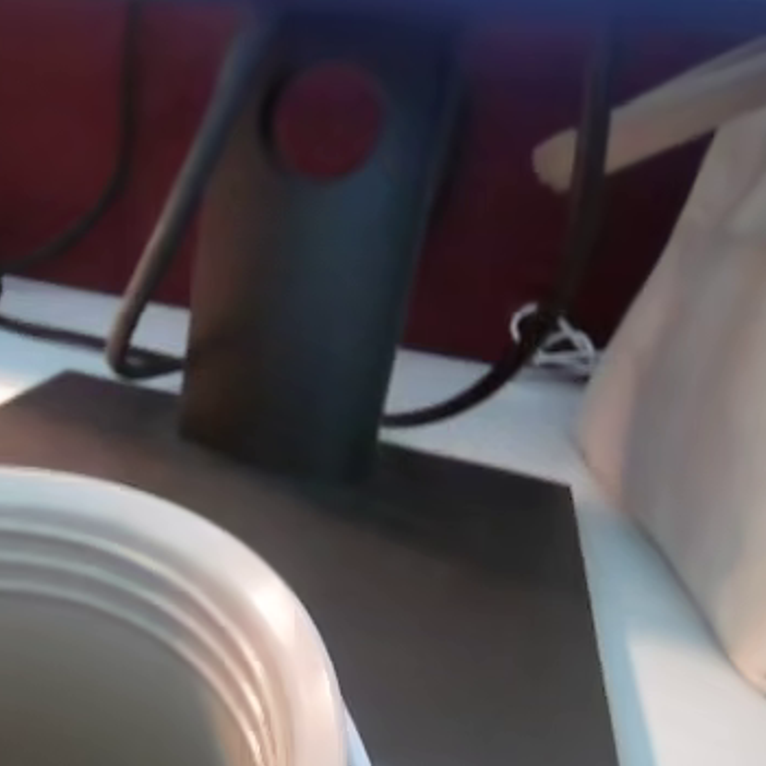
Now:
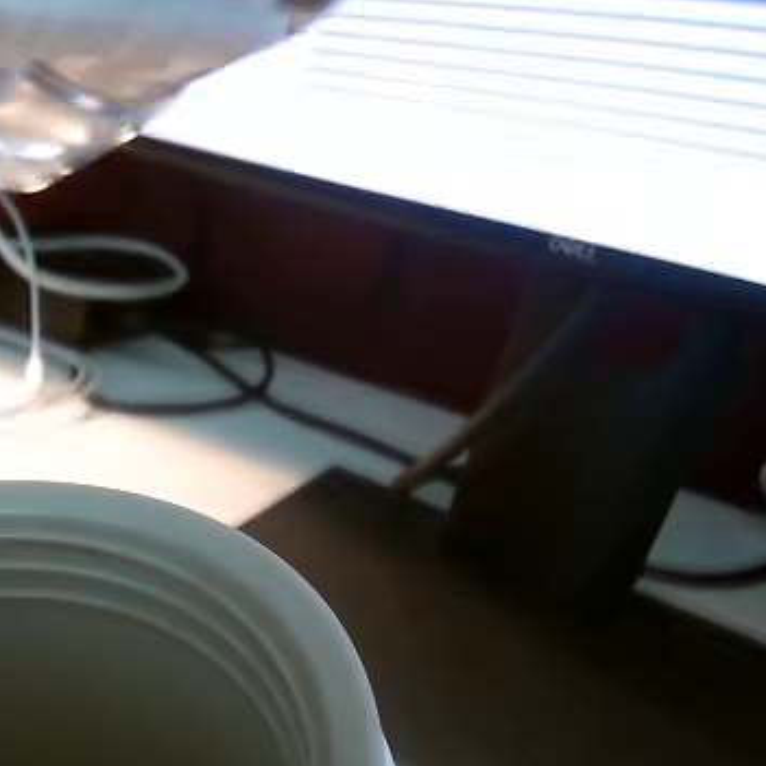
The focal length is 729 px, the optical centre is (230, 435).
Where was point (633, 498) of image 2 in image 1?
[358, 323]
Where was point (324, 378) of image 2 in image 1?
[67, 294]
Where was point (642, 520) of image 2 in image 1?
[372, 349]
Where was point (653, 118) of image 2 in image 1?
out of view
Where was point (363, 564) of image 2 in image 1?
[77, 458]
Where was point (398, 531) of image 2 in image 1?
[126, 421]
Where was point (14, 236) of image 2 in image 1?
out of view
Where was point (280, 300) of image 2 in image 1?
[8, 214]
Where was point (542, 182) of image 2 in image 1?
out of view
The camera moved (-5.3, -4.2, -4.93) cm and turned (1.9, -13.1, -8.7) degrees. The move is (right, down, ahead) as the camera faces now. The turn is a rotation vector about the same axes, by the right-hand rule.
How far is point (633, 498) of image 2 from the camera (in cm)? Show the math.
In image 1: (358, 323)
Lens distortion: small
With the camera's turn undone = (358, 323) rotated by (-1.9, 13.1, 8.7) degrees = (554, 376)
Shift in y = 376 - 498 = -122 px
Pixels from centre = 376 - 435 = -59 px
Depth = (focal length × move down - pixels from centre × move ahead) / shift = (729 × (-4.2) - (-59) × (-4.93)) / (-122) = (-3061.8 - 290.87) / (-122) = -3352.67 / (-122) = 27.5 cm
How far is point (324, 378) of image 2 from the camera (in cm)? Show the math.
In image 1: (67, 294)
Lens distortion: small
With the camera's turn undone = (67, 294) rotated by (-1.9, 13.1, 8.7) degrees = (257, 312)
Shift in x = 257 - 324 = -67 px
Pixels from centre = 257 - 230 = 27 px
Depth = (focal length × move right - pixels from centre × move ahead) / shift = (729 × (-5.3) - 27 × (-4.93)) / (-67) = (-3863.7 - (-133.11)) / (-67) = -3730.59 / (-67) = 55.7 cm
